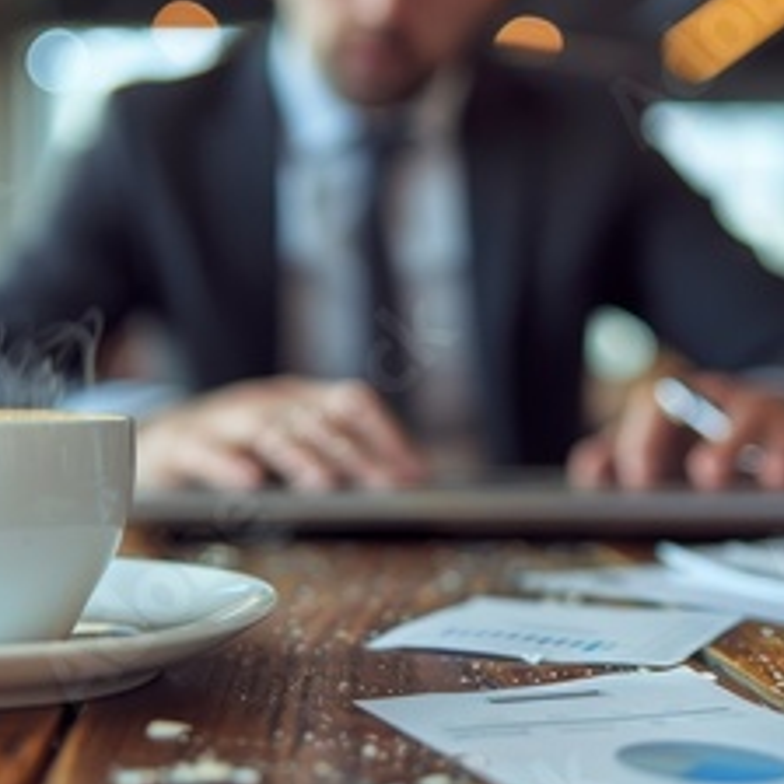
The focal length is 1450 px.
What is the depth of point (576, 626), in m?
0.395
